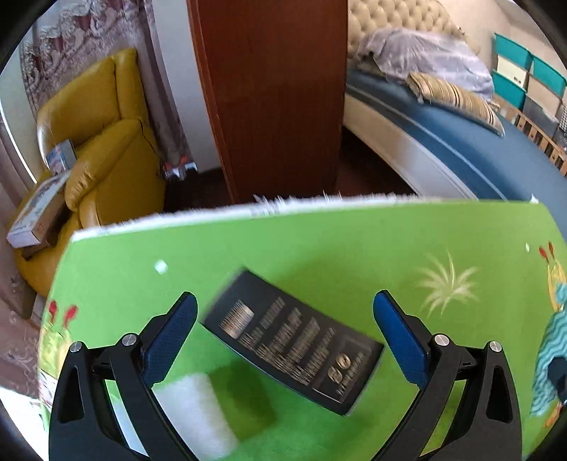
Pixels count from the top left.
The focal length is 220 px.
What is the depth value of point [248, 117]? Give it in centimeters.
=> 36.6
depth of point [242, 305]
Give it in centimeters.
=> 10.1
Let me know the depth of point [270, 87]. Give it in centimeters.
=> 33.0
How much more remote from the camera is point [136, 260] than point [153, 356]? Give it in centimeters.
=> 10.6
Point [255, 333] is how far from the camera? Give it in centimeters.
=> 9.3
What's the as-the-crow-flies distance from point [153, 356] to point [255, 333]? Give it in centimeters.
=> 4.7
